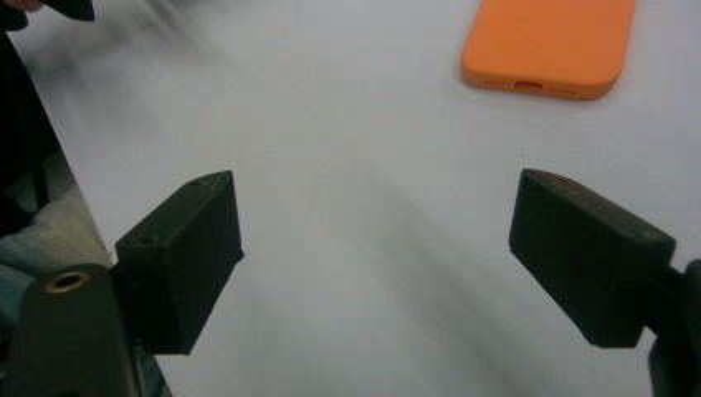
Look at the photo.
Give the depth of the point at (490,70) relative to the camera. 18.4 centimeters
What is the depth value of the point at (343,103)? 21.2 centimeters
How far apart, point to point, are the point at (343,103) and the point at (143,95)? 16.2 centimeters
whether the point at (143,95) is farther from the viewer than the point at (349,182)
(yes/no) yes
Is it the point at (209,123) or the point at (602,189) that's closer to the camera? the point at (602,189)
